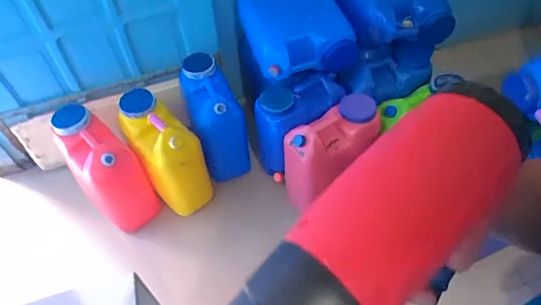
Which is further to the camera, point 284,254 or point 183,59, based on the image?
point 183,59

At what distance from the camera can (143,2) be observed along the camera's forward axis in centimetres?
134.0

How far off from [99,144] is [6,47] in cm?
43.1

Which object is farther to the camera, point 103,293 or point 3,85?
point 103,293

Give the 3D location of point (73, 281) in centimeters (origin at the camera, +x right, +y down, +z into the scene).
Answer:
(-86.7, 56.9, 178.2)

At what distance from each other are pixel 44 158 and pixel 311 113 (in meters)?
1.095

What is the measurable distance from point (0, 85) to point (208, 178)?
30.54 inches

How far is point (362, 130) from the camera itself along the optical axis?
52.06 inches

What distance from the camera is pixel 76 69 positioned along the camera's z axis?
4.674ft

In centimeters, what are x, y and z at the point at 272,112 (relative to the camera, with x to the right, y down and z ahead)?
(0.8, -13.2, 133.5)

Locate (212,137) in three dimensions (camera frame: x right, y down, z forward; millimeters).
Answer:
(-217, -56, 1509)

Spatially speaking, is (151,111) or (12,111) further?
(12,111)

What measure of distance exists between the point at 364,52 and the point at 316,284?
137.0 centimetres

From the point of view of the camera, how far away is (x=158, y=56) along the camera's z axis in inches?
59.33

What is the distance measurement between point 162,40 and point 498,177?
4.585 feet

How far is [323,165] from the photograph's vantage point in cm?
132.0

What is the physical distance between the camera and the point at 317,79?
1408 millimetres

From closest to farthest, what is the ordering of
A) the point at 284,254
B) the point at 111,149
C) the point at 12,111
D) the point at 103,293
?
the point at 284,254 < the point at 111,149 < the point at 12,111 < the point at 103,293

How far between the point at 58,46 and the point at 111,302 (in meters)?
1.078

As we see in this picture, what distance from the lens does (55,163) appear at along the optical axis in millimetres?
1673

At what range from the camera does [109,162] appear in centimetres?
125.3

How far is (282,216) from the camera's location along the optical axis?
5.550 feet

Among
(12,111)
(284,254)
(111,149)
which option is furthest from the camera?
(12,111)
